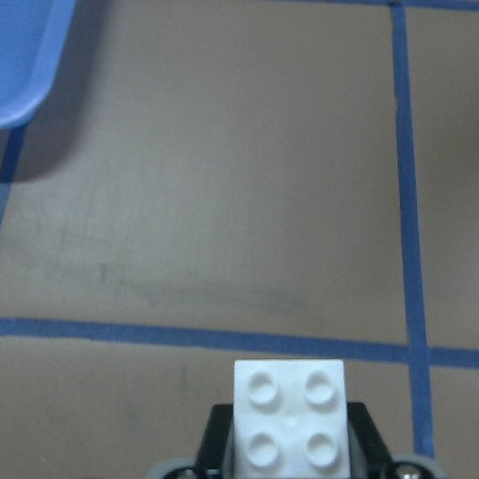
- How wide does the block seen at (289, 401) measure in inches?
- A gripper closing on the block seen at (289, 401) needs an opening of about 1.3 inches.
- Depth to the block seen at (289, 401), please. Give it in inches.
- From where the picture was taken, the block seen at (289, 401) is about 5.8 inches away.
